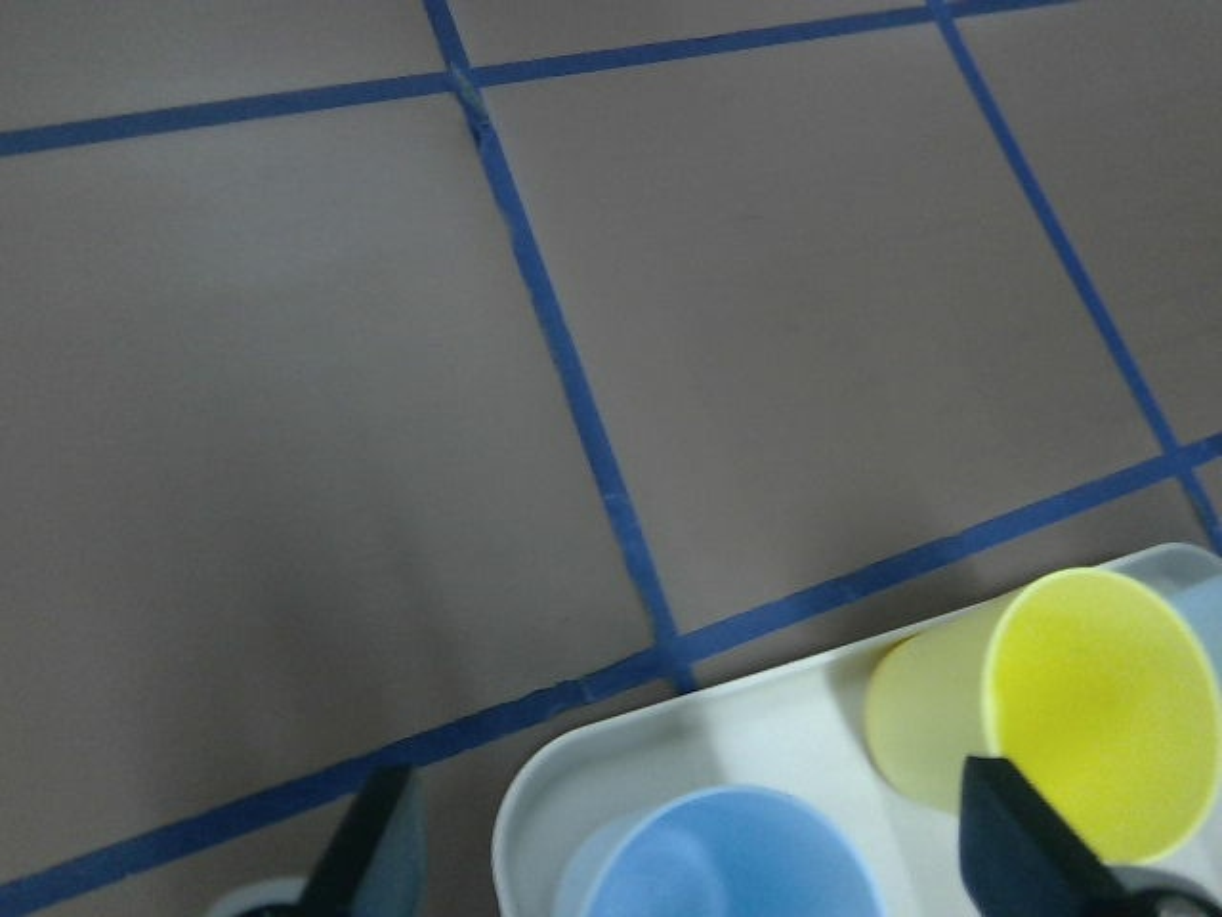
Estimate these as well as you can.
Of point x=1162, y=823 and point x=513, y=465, point x=513, y=465 is lower.
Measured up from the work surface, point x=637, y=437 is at zero millimetres.
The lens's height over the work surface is two hundred ninety-one millimetres.
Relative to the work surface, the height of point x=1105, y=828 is sixty-six millimetres.
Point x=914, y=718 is forty-eight millimetres above the work surface.
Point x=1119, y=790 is sixty-three millimetres above the work surface.
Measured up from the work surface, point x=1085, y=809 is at fifty-seven millimetres.
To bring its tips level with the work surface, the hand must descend one hundred twenty-eight millimetres.
